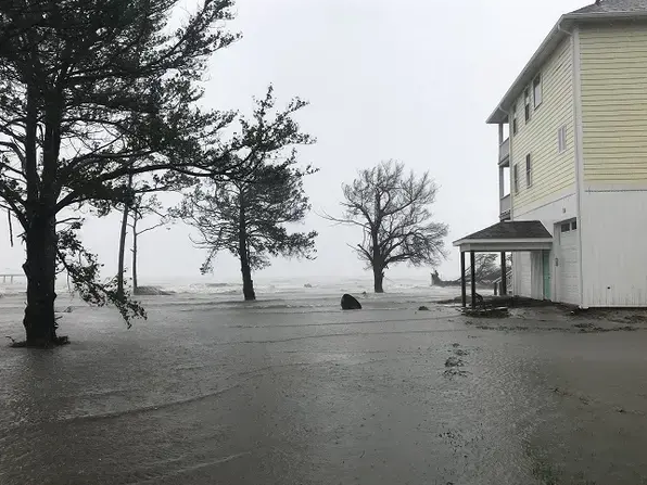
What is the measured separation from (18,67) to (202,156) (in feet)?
16.6

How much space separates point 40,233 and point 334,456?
34.1ft

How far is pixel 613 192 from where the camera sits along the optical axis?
1709cm

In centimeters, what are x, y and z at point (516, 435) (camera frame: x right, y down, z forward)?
(176, 177, 529)

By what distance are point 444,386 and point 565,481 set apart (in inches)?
131

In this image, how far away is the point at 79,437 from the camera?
557 cm

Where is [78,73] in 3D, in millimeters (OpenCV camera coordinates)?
(-4142, -2865, 9780)

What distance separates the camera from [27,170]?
12.7 meters

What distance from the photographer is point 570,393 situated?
22.8 feet

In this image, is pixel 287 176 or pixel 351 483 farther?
pixel 287 176

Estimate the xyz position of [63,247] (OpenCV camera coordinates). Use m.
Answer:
(-5.67, 0.12, 12.60)

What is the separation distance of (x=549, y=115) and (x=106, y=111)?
14816 millimetres

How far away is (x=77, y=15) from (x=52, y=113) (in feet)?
8.33

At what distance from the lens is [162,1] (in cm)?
1187

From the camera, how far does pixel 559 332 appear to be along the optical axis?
13126mm

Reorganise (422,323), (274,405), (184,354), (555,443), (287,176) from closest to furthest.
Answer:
(555,443), (274,405), (184,354), (287,176), (422,323)

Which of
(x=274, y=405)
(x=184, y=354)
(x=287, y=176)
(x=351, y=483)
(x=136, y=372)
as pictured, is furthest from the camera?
(x=287, y=176)

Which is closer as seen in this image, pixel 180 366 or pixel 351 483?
pixel 351 483

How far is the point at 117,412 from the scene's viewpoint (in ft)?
21.6

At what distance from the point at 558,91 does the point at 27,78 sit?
1635 centimetres

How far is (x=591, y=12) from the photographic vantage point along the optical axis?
17061 mm

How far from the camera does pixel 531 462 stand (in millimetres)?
4559

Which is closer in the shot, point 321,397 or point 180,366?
point 321,397
